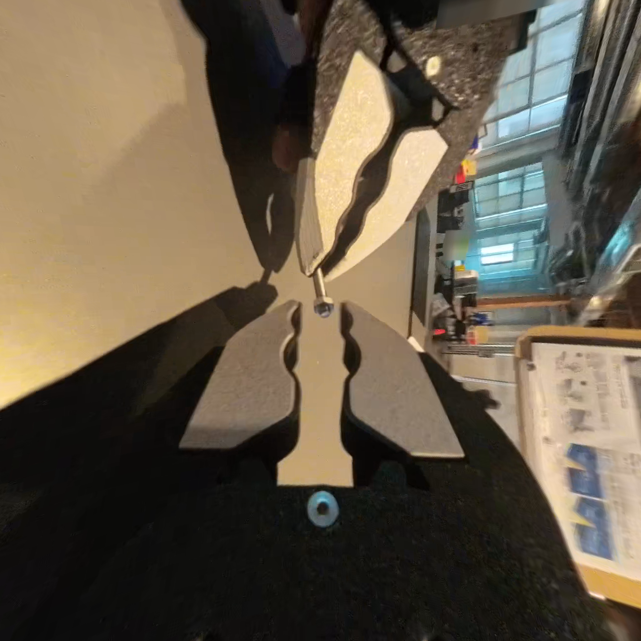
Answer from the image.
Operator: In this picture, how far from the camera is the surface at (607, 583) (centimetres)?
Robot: 31.7 centimetres
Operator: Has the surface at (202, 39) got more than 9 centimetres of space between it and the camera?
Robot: yes
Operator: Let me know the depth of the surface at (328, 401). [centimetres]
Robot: 22.5 centimetres
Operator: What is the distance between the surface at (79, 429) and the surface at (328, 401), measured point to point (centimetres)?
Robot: 16.2 centimetres
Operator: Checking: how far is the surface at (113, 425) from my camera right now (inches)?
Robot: 3.9 inches
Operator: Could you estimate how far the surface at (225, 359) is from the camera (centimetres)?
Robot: 8.7 centimetres
